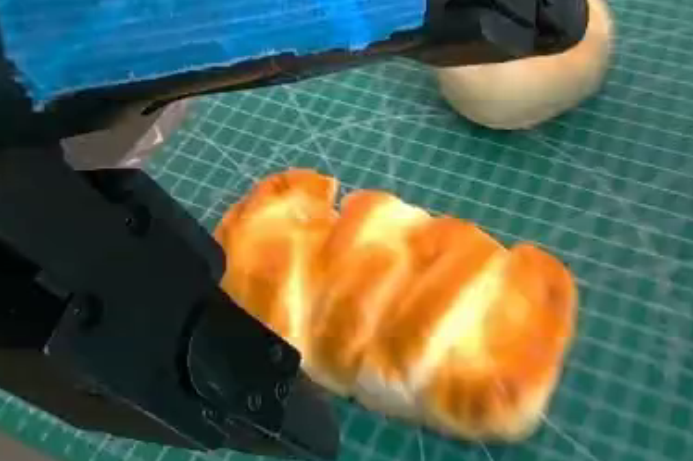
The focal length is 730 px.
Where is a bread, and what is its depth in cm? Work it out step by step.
Position in the image: (415, 317)
Opposite edges: (354, 396), (421, 209)
Apparent size = √((421 − 354)² + (396 − 209)²) = 199 px
Actual size ≈ 5.6 cm
Depth = focal length × actual size ÷ apparent size = 730 × 5.6 ÷ 199 = 20.5 cm
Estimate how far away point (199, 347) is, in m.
0.087
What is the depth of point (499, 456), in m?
0.208
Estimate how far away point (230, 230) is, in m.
0.209
